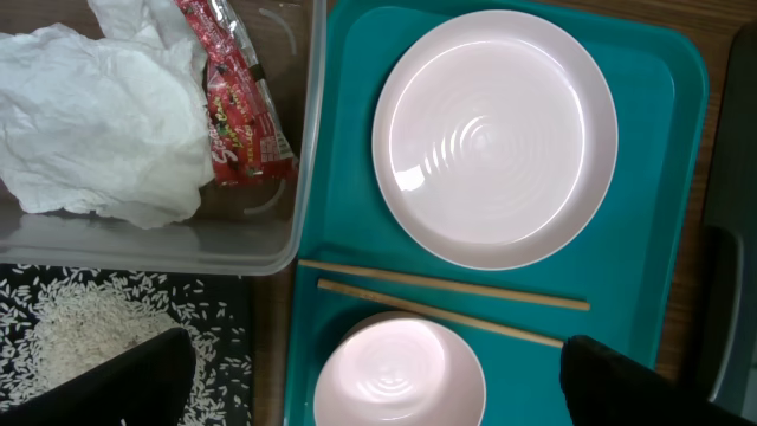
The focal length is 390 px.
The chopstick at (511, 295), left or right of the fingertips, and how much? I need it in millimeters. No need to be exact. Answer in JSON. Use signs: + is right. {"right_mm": 108}
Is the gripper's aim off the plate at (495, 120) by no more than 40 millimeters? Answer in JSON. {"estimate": false}
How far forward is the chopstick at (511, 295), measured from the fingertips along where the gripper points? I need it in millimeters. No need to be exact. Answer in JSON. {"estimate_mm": 182}
